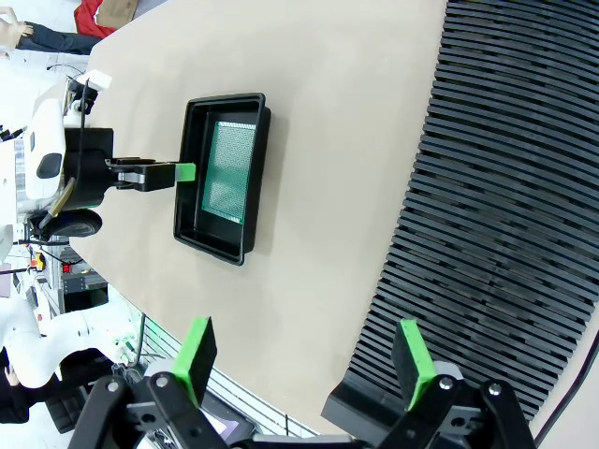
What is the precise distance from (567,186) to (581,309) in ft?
0.303

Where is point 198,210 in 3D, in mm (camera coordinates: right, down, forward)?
(-140, -31, 446)

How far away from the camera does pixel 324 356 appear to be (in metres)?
0.344

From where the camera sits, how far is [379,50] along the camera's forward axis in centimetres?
28.5

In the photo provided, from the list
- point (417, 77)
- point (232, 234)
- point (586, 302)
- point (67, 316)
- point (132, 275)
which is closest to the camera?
point (586, 302)

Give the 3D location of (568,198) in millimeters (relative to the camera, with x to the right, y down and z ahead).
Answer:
(198, -25, 189)

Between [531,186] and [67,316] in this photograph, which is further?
[67,316]

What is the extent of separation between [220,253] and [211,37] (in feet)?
1.033

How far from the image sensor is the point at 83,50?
7.436 feet

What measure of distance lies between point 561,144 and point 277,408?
0.416m

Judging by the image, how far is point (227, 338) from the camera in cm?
43.1

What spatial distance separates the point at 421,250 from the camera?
0.841 feet

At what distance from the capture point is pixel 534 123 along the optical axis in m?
0.198

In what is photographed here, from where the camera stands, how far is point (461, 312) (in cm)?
24.1

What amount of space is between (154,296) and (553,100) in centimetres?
60.3

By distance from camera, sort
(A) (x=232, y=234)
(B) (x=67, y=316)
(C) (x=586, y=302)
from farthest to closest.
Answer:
(B) (x=67, y=316), (A) (x=232, y=234), (C) (x=586, y=302)

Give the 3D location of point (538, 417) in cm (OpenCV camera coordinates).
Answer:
(21.4, 16.6, 21.1)

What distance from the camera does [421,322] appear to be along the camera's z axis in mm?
258

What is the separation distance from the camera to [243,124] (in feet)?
1.268

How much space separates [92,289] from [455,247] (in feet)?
9.037

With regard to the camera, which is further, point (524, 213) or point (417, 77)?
point (417, 77)

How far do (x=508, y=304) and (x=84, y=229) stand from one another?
447 millimetres
